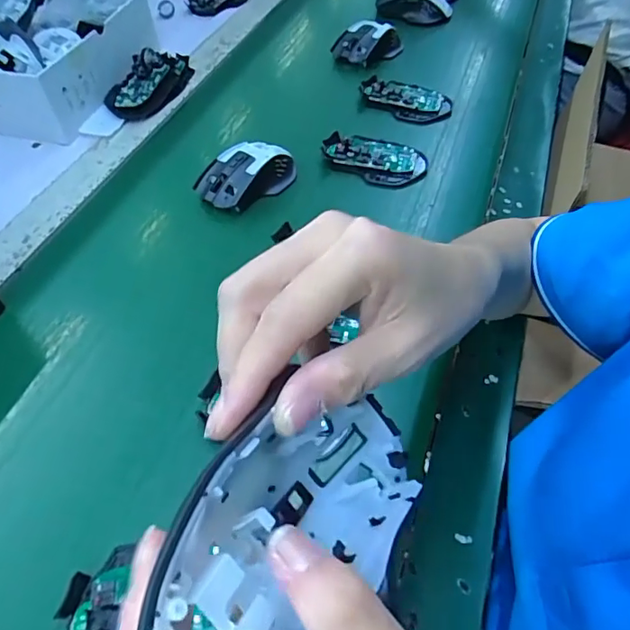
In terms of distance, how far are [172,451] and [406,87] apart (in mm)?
508

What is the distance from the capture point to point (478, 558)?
0.342 meters

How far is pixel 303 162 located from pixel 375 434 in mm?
412

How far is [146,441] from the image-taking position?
1.335 ft

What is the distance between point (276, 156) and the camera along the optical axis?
21.10 inches

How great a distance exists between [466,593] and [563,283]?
0.202 m

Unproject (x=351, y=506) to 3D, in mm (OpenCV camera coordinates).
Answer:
(14, 70, 198)

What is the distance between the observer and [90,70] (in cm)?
61.0

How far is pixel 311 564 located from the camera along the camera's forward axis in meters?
0.149

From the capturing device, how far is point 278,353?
168 millimetres

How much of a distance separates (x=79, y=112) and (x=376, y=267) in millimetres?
584

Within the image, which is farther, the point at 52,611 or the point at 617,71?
the point at 617,71

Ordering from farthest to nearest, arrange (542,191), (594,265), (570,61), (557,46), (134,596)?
(570,61), (557,46), (542,191), (594,265), (134,596)

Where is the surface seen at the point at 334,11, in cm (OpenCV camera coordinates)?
(3.8, -57.9, 95.1)

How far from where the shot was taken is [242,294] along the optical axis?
0.180 meters

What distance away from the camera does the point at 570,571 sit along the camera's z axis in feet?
0.806

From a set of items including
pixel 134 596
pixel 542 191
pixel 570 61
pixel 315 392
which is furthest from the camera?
pixel 570 61

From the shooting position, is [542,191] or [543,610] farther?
[542,191]

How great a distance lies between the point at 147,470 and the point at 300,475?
232 millimetres

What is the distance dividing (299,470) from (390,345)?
0.059 meters

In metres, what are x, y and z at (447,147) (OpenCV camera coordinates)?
(0.155, -0.196, 0.591)

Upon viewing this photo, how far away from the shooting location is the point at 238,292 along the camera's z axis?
18.0 centimetres

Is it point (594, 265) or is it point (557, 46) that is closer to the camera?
point (594, 265)
